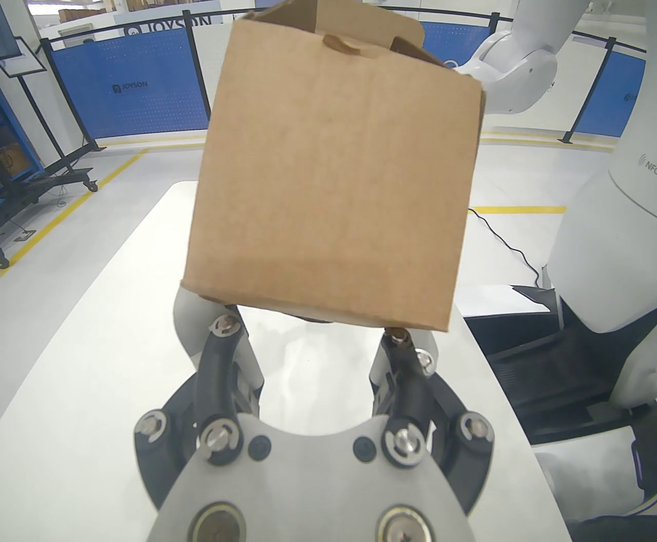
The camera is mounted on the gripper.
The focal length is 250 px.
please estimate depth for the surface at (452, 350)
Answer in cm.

Approximately 32.8 centimeters.

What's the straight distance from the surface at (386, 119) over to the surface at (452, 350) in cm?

Approximately 33.7 centimeters.

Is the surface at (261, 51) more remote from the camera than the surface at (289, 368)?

No.

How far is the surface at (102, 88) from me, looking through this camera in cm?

Approximately 238.1 centimeters.

